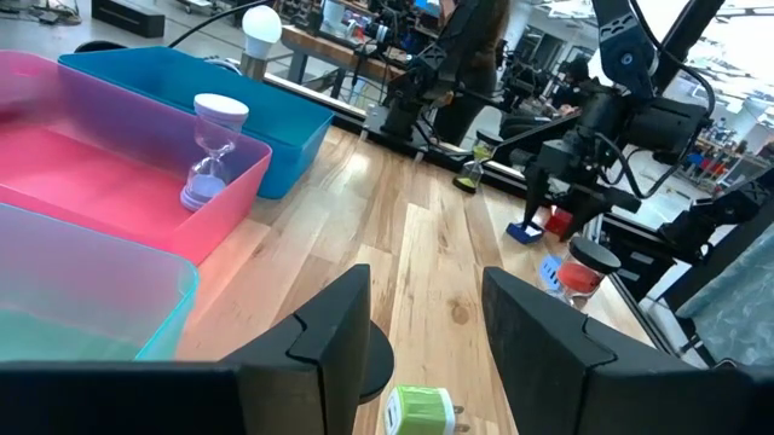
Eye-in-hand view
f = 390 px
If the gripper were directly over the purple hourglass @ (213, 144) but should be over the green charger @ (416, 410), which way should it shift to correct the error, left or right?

Right

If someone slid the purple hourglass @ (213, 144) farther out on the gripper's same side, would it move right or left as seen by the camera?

Left

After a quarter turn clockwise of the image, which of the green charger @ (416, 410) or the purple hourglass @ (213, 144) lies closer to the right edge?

The purple hourglass

